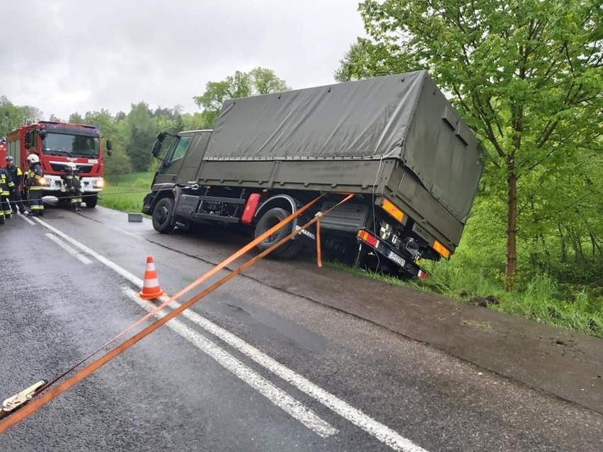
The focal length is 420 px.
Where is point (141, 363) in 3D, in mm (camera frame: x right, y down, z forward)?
(-1263, 1093, 3361)

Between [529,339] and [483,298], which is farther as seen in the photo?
[483,298]

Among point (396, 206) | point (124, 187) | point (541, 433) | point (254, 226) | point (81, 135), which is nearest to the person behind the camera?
point (541, 433)

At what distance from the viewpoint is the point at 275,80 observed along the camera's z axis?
56.4m

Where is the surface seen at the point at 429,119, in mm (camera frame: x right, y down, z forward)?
(1910, -1598, 6348)

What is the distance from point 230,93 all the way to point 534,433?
186 feet

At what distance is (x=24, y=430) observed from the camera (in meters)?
2.54

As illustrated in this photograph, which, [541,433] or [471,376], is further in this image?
[471,376]

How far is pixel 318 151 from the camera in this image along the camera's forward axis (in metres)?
6.95

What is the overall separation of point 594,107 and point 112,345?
7.30m

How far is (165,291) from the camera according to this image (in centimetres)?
535

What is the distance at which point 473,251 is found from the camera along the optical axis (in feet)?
36.2

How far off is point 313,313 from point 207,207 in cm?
512

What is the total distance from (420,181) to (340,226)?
4.49ft

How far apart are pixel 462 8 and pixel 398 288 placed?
556 centimetres

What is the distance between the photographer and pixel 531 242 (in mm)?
10477

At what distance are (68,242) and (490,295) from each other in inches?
302

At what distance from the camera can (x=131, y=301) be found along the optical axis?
16.0 ft

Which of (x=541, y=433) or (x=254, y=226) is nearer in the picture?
(x=541, y=433)

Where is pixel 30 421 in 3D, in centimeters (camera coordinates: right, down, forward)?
(-168, 121, 262)

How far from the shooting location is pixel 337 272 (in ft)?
22.7

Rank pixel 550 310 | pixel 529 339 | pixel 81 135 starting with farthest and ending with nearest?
pixel 81 135 > pixel 550 310 > pixel 529 339

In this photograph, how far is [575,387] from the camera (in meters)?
3.15
